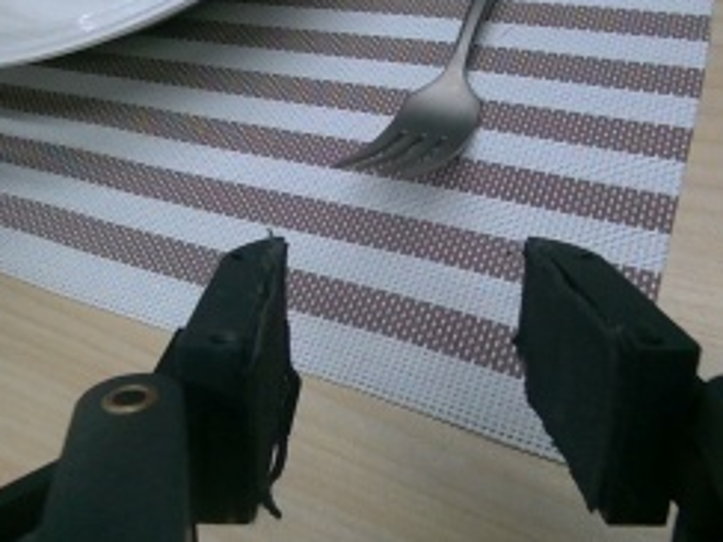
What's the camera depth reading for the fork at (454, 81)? 19.0 centimetres
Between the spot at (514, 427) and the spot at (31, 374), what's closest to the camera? the spot at (514, 427)
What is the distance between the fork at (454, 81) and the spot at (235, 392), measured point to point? 14.3 centimetres
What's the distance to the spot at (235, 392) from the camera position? 7.2 centimetres
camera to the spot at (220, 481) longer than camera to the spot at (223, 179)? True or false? false
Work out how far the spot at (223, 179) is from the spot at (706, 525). 15.6 centimetres
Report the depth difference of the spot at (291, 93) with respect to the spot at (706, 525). 13.9 centimetres
